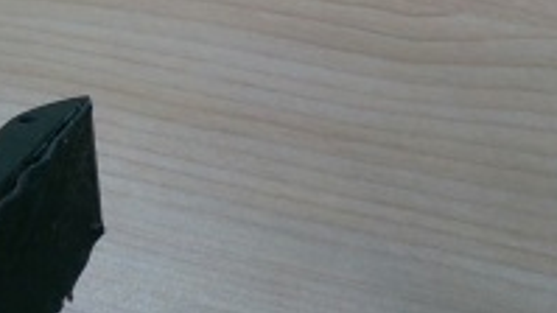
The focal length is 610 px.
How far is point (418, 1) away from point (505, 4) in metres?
0.025

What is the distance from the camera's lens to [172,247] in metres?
0.141

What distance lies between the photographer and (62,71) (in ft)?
0.563

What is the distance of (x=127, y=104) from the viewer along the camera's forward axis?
163mm

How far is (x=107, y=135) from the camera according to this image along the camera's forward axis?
159 mm

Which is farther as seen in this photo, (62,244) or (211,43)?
(211,43)

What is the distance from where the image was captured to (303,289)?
0.134 metres

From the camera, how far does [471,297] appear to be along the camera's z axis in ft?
0.426

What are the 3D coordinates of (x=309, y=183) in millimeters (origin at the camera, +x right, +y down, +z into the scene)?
(7, 6, 147)

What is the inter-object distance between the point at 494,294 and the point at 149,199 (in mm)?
80

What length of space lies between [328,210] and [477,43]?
6.6 cm

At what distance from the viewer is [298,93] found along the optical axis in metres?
0.161

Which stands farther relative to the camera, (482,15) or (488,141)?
(482,15)

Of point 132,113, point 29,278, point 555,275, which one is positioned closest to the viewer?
point 29,278

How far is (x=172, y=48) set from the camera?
6.81 inches

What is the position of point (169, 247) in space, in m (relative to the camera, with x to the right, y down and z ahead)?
(-0.025, 0.020, 0.141)

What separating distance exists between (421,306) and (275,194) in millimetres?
41

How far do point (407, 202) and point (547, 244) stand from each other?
0.102ft

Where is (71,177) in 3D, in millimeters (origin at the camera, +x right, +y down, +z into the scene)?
(-30, 3, 88)

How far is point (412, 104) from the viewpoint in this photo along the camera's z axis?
0.515 feet

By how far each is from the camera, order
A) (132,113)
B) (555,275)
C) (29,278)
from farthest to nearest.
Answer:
(132,113) → (555,275) → (29,278)

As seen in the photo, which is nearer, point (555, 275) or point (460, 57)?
point (555, 275)
